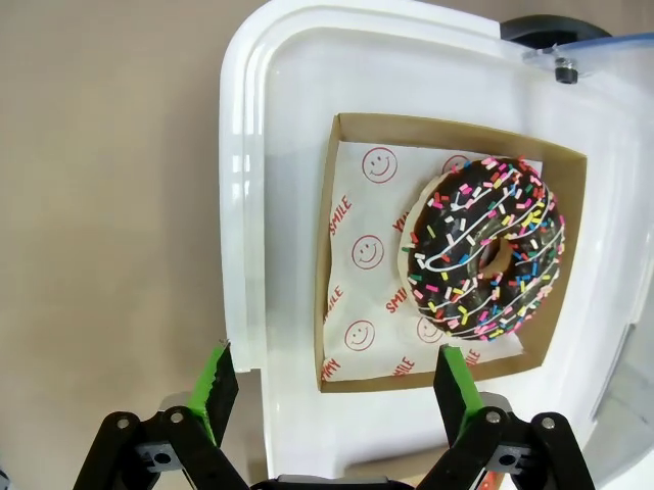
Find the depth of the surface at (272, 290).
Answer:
That's 0.181 m.
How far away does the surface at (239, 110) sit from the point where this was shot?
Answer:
It's roughly 0.142 m from the lens.
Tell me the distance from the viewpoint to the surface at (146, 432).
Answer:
0.095 m or so.
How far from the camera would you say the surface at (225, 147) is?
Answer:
Looks like 0.145 m.
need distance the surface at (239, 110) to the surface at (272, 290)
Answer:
Just about 0.087 m.
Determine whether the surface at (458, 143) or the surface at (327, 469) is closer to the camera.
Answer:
The nearer one is the surface at (458, 143).
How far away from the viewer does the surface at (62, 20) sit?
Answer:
I'd say 0.132 m.
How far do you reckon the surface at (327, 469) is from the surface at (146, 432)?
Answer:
0.175 m
